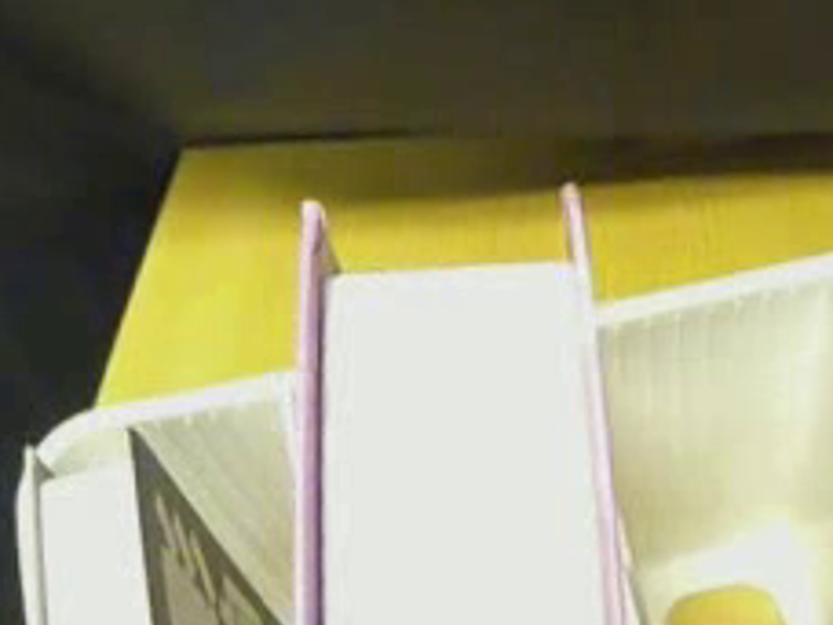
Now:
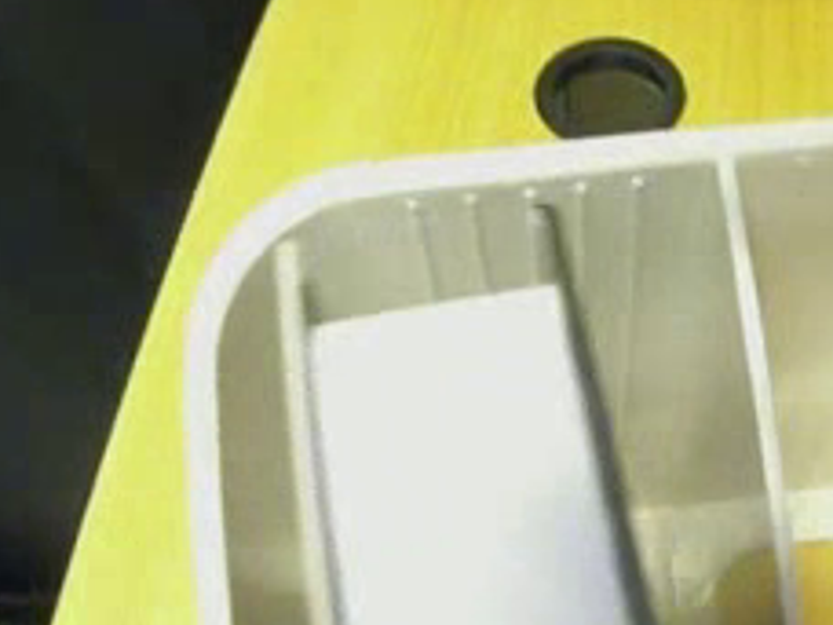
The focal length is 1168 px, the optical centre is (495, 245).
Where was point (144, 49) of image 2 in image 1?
[52, 311]
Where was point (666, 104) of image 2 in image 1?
hidden
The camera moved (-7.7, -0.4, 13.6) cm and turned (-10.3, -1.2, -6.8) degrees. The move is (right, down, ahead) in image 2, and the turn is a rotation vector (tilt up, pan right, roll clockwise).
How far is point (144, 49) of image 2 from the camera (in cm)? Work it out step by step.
In image 1: (52, 311)
Lens distortion: too large to triangulate
Estimated depth ≈ 45.2 cm
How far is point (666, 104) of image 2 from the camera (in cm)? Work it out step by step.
In image 1: hidden, so can't triangulate
Estimated depth ≈ 39.8 cm
